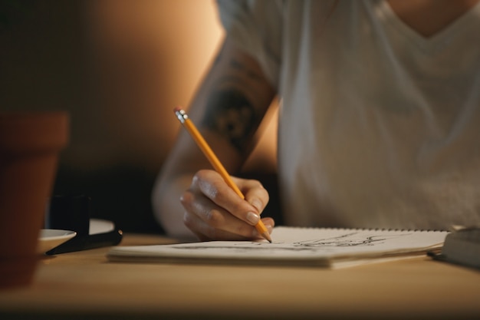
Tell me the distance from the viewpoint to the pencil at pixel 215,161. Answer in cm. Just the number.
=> 101.9
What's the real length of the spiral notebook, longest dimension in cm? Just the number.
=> 29.8
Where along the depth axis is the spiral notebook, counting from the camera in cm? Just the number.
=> 89.6
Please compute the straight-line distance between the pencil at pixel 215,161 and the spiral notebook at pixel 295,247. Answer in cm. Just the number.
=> 16.4
